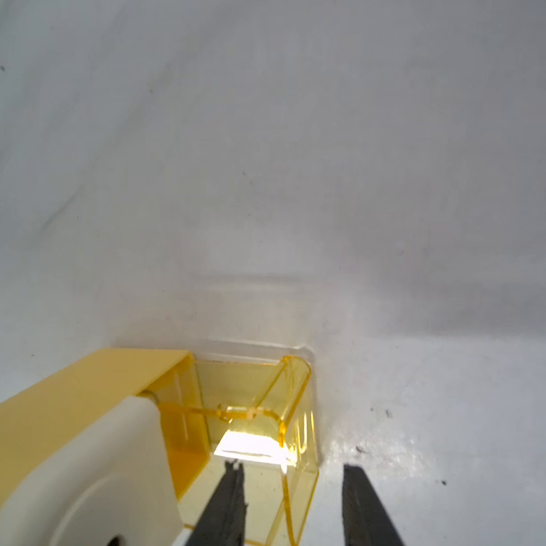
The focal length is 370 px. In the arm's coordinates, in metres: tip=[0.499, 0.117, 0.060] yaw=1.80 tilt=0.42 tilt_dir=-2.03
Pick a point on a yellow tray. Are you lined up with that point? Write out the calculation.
Yellow tray: pixel (291, 389)
Going straight down, the gripper lands at: (332, 408)
Error right in the picture ≈ -0.015 m
Error up in the picture ≈ 0.005 m
Picture right, in the arm's axes = (cos(yaw), sin(yaw)) = (cos(1.80), sin(1.80)) = (-0.227, 0.974)
Picture up, in the arm's axes = (-sin(yaw), cos(yaw)) = (-0.974, -0.227)
Move = error right · picture right + error up · picture up = -0.015 · (-0.227, 0.974) + 0.005 · (-0.974, -0.227) = (-0.001, -0.016) m
New position = tip + move = (0.499, 0.117) + (-0.001, -0.016) = (0.498, 0.101) m
Length of the move = √((-0.001)² + (-0.016)²) = 0.016 m
Lined up (within 0.02 m)? 0.016 < 0.02, so yes
